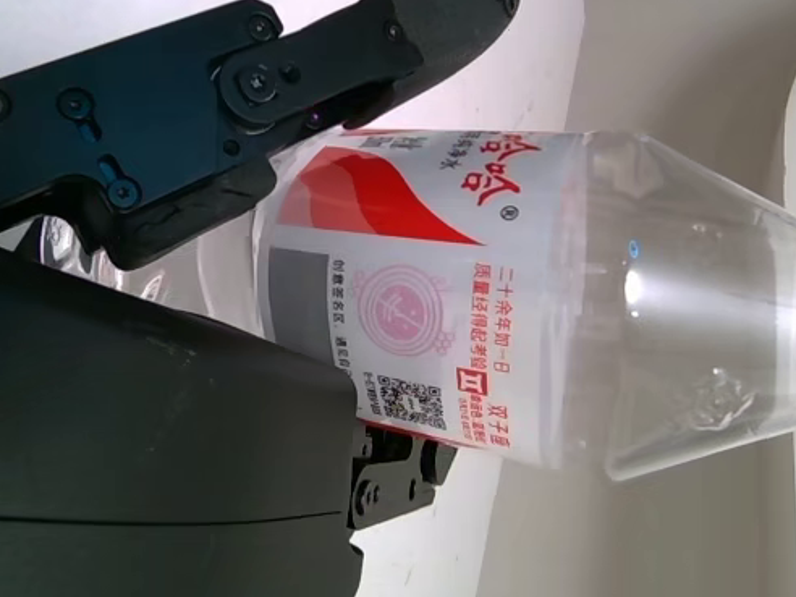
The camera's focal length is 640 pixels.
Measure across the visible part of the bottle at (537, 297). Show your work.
Physical size ~ 5.7 cm
Opposite edges: (535, 464), (539, 135)
Apparent size = sqrt((539 - 535)**2 + (464 - 135)**2) = 329 px
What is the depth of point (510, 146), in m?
0.114
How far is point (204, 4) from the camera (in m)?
0.195
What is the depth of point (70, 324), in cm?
5.8
